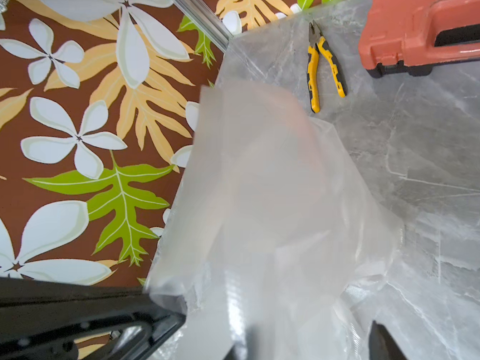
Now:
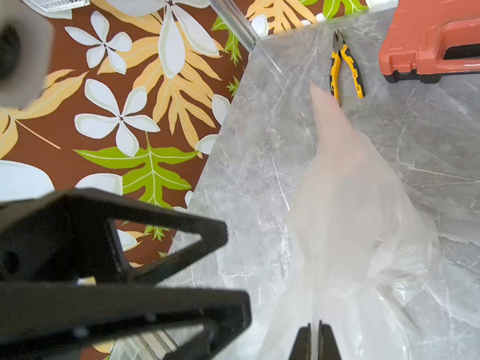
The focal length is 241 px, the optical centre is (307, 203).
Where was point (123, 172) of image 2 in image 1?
[87, 197]
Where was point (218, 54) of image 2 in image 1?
[188, 58]
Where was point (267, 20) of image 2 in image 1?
[239, 16]
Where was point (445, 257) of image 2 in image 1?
[449, 288]
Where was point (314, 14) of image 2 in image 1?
[289, 5]
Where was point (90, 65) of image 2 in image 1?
[34, 81]
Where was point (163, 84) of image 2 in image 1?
[126, 96]
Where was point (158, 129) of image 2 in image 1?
[124, 145]
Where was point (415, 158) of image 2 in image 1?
[408, 166]
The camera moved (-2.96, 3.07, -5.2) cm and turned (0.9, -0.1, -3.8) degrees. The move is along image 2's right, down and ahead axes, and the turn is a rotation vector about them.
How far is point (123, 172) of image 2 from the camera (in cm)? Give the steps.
Same point in image 1: (87, 197)
Lens distortion: small
With the camera's turn undone = (87, 197) rotated by (-0.9, 0.1, 3.8) degrees = (89, 186)
Shift in x = 89 - 123 = -34 px
Pixels from centre = 89 - 307 = -218 px
Depth = (focal length · move right - pixels from centre · move ahead) / shift = (241 · (-2.96) - (-218) · (-5.2)) / (-34) = (-713.36 - 1133.6) / (-34) = -1846.96 / (-34) = 54.3 cm
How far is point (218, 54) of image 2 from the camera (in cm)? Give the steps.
Same point in image 1: (188, 58)
Lens distortion: small, but non-square pixels can throw off triangulation
Depth ≈ 65.7 cm
